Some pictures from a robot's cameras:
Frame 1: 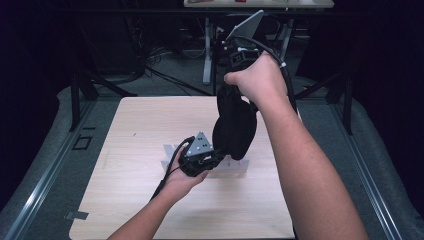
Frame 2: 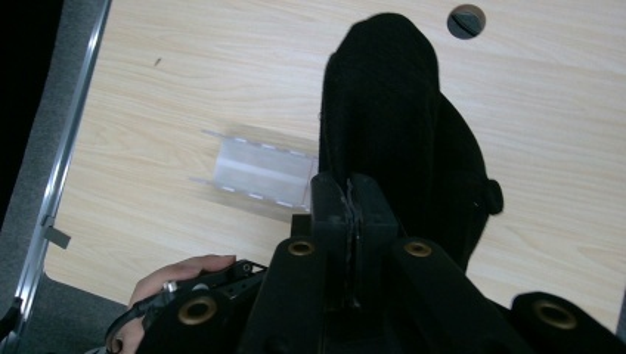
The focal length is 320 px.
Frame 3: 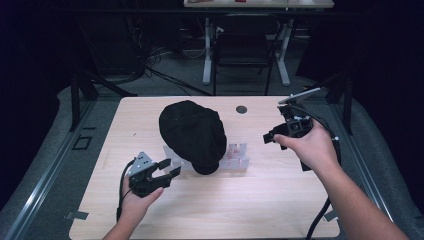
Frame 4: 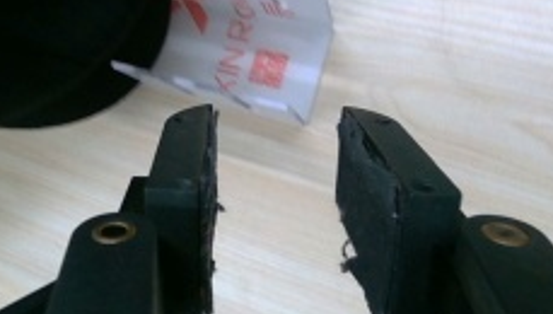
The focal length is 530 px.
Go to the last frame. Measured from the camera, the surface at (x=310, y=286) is 32cm away.
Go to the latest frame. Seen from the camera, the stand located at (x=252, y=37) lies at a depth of 33cm.
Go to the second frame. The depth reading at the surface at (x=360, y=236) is 8cm.
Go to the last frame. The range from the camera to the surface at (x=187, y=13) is 34cm.
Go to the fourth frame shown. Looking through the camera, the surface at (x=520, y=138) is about 30cm away.
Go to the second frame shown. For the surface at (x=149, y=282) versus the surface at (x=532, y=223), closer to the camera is the surface at (x=149, y=282).
